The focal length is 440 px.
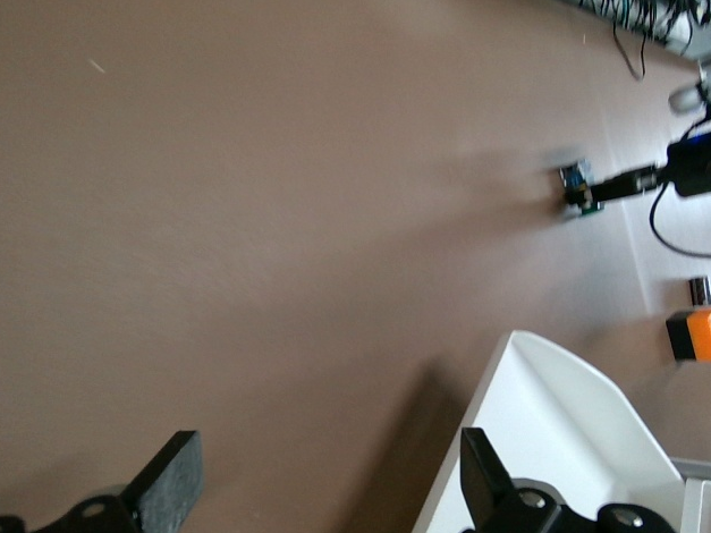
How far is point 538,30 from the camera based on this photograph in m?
0.65

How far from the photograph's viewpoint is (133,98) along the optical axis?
0.29 meters

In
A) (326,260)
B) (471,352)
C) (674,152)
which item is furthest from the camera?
(674,152)

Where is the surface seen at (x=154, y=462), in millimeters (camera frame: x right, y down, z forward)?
(-58, 57, 127)

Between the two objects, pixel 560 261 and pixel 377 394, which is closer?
pixel 377 394

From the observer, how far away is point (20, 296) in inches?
9.31

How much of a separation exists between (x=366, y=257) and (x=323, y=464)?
17.0cm

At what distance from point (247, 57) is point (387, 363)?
0.27m

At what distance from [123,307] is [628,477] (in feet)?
1.57

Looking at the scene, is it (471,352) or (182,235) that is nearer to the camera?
(182,235)

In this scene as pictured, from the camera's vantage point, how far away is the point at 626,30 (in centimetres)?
89.1

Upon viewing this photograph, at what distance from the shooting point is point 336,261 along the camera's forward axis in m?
0.37

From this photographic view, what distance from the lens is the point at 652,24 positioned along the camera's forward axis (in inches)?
36.77

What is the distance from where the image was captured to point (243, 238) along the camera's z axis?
31.9cm

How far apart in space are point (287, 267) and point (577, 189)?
0.47m

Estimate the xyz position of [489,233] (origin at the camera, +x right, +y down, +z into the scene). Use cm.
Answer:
(15.2, -3.8, 49.8)

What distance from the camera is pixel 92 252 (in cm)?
26.0

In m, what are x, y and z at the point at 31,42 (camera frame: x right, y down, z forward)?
(-0.189, -0.130, 0.258)

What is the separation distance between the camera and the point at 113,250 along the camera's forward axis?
26.7 centimetres

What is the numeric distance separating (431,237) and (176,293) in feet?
0.82

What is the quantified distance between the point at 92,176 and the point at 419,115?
0.31 metres

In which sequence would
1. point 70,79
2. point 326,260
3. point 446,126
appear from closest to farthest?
point 70,79 → point 326,260 → point 446,126

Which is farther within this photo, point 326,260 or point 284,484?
point 326,260
